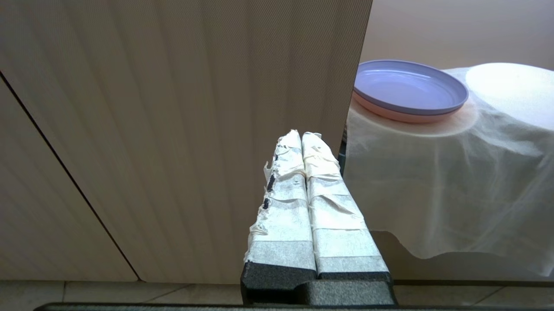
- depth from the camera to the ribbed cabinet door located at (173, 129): 14.1 in
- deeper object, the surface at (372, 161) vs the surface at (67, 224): the surface at (67, 224)
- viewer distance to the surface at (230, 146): 14.8 in
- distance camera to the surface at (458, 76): 22.1 in
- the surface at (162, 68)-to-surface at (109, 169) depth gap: 4.0 in
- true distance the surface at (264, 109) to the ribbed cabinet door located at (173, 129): 4.8 in
